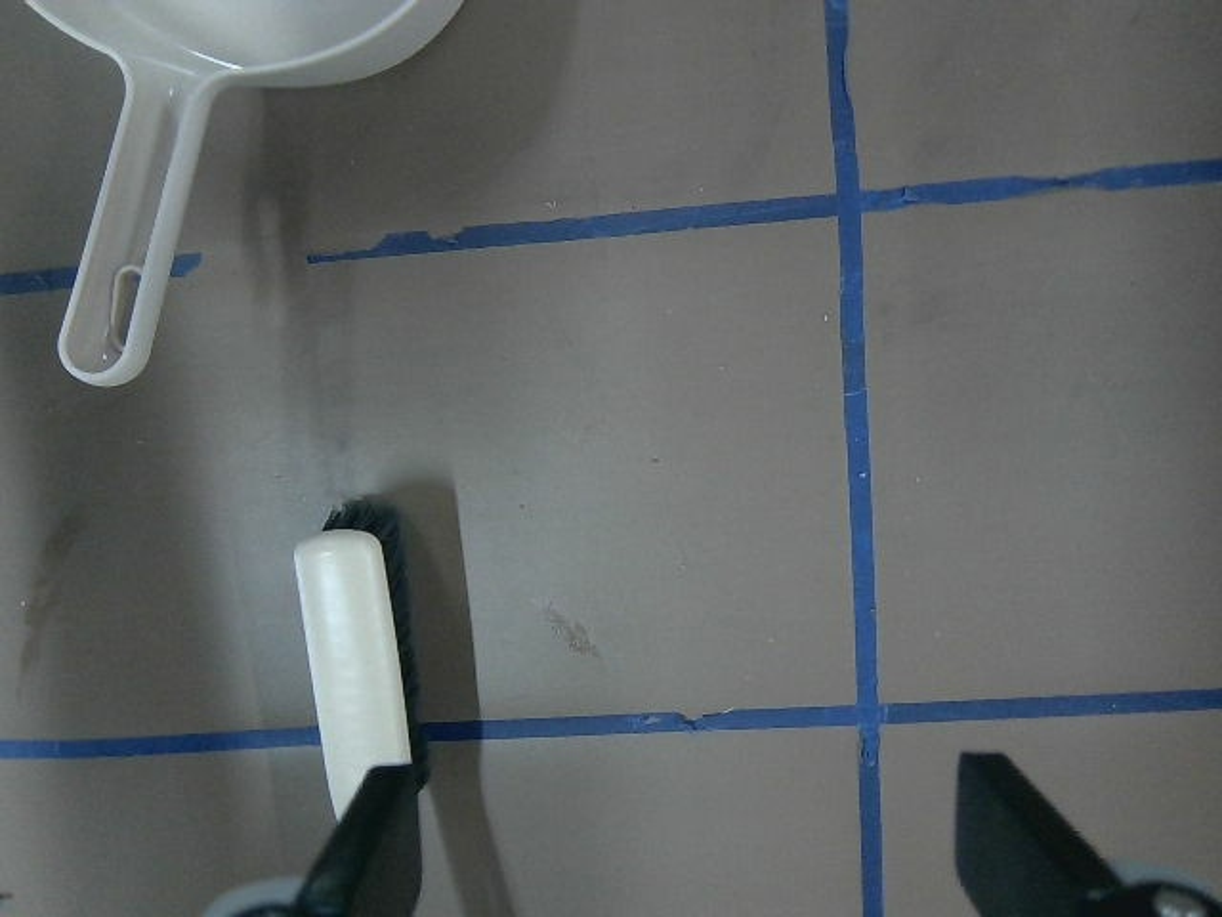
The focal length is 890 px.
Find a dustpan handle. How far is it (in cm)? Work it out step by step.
Position in the image: (111, 316)
Edge pixels: (91, 383), (171, 68)
Apparent size = sqrt((171 - 91)**2 + (383 - 68)**2) = 325 px
Physical size ~ 13.1 cm
Distance from the camera = focal length * physical size / apparent size = 890 * 13.1 / 325 = 35.9 cm
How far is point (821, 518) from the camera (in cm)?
41.4
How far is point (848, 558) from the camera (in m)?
0.42
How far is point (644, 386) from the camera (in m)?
0.41
